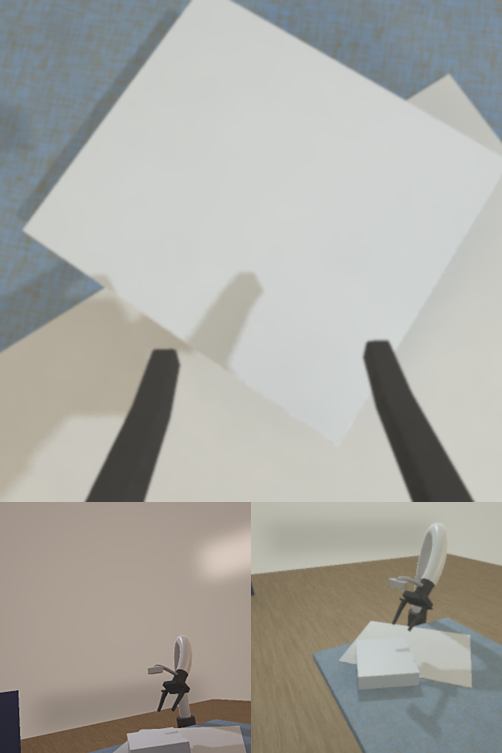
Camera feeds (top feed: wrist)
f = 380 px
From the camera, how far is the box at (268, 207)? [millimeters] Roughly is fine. roughly 208 mm
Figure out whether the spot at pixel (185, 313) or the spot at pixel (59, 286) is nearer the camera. the spot at pixel (185, 313)
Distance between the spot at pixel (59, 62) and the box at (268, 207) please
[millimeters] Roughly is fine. roughly 202 mm
